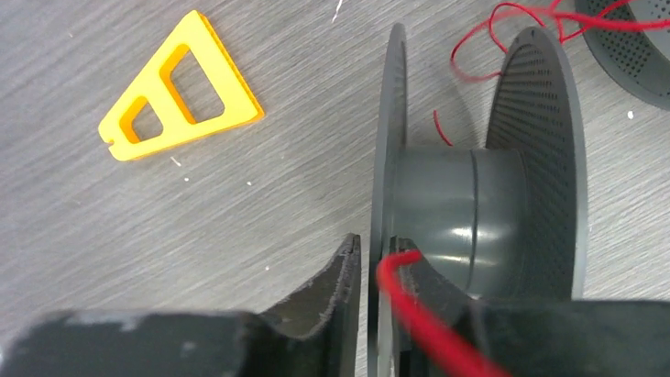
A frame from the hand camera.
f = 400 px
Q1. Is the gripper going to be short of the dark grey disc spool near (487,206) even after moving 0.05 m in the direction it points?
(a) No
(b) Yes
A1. (a) No

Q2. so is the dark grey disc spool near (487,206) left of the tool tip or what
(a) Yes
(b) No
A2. (b) No

